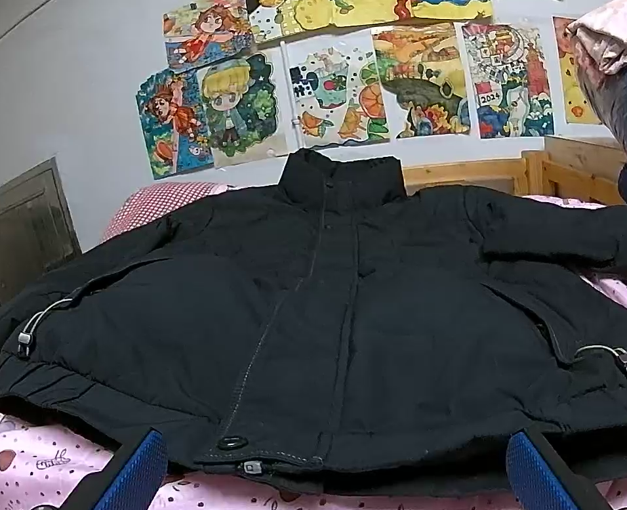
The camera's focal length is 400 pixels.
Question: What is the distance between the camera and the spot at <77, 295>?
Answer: around 264 mm

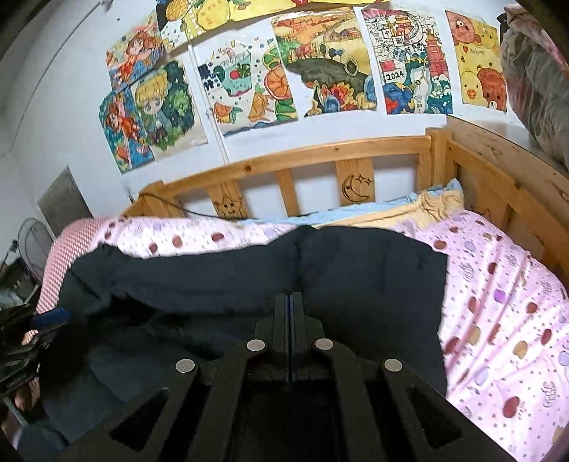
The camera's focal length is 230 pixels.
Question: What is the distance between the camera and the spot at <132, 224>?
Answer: around 349 mm

